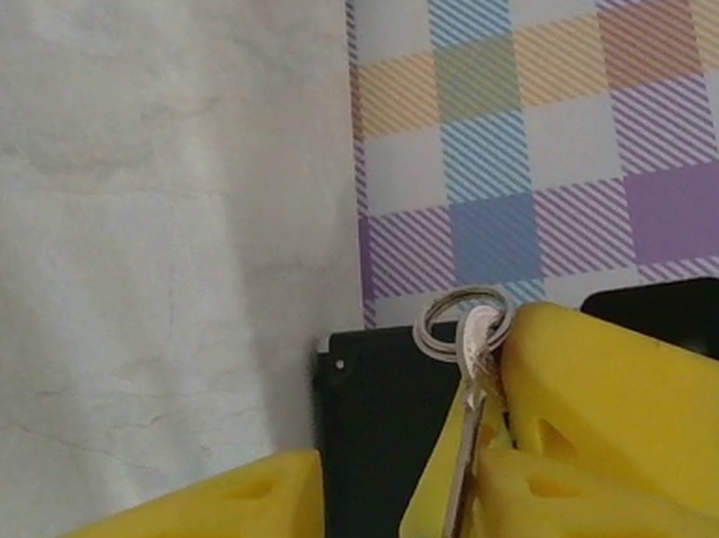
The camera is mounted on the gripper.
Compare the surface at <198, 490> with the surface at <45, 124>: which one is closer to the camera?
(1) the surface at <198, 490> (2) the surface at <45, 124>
1
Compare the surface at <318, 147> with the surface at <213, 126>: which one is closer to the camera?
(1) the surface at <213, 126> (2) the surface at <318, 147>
1
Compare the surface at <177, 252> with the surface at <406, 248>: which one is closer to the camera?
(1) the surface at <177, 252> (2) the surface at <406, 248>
1
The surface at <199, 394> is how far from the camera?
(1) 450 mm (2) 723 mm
1
